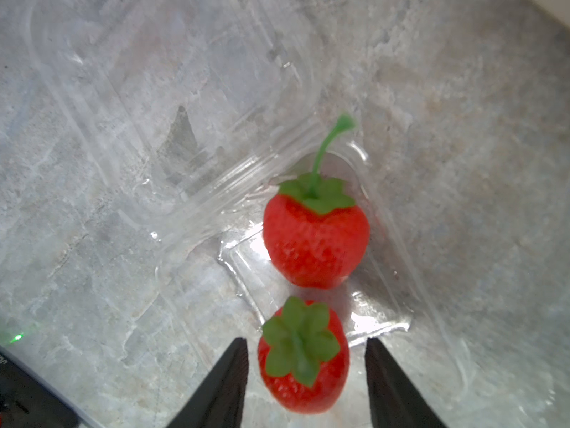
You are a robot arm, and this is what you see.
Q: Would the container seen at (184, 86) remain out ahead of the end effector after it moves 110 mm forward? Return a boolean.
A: false
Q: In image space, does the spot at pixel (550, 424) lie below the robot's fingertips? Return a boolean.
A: true
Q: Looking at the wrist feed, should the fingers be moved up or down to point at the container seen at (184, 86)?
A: up
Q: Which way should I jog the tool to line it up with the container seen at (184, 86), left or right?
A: left
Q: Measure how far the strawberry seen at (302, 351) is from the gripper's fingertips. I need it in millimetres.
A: 9 mm
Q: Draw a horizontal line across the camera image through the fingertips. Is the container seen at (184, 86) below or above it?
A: above
